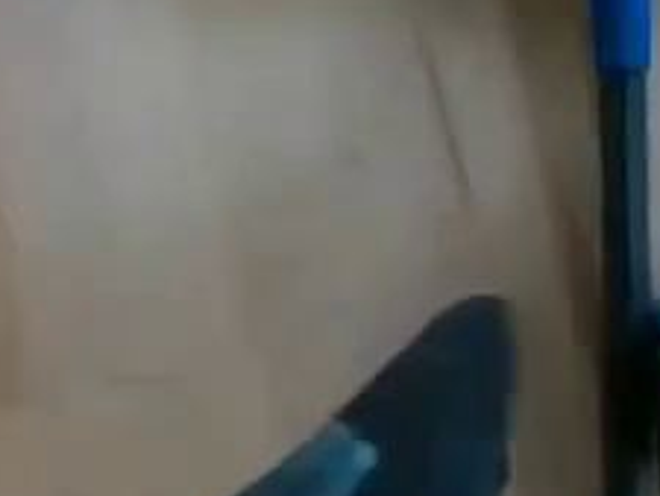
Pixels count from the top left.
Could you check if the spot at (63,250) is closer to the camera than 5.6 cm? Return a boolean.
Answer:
False
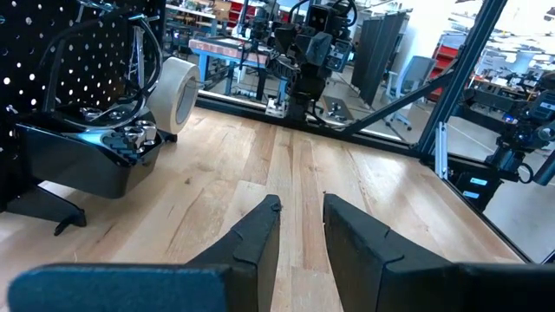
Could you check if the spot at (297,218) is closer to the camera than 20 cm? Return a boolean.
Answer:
False
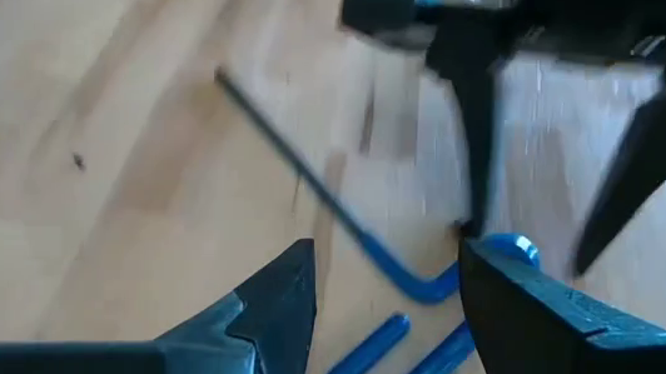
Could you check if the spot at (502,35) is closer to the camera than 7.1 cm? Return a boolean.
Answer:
False
